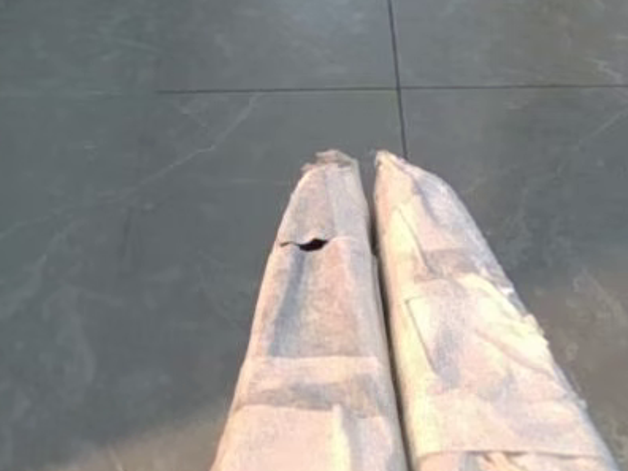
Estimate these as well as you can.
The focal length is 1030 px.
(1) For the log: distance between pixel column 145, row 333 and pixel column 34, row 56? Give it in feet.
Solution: 1.8
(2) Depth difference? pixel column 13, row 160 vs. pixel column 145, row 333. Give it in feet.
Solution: 0.7
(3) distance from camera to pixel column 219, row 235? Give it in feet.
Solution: 3.7
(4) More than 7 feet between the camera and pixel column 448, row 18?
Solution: no
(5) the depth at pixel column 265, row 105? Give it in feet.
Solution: 4.3
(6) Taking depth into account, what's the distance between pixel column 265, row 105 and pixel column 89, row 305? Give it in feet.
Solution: 1.3
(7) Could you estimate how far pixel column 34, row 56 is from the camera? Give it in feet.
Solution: 4.6
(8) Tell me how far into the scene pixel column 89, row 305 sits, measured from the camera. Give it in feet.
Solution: 3.4
